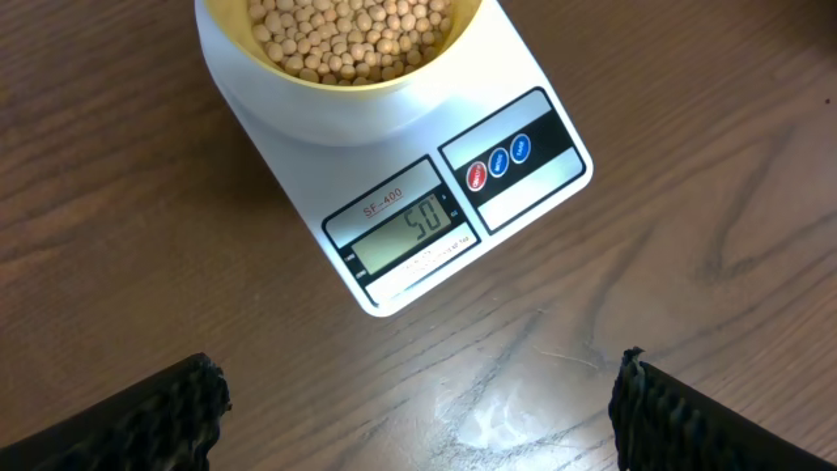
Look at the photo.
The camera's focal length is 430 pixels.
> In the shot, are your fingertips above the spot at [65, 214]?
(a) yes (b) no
b
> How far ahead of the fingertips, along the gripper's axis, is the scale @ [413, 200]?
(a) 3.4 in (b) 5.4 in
b
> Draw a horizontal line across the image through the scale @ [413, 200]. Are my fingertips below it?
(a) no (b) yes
b
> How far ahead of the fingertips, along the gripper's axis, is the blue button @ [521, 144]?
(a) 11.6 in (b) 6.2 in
b
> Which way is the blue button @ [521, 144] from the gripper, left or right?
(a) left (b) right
b
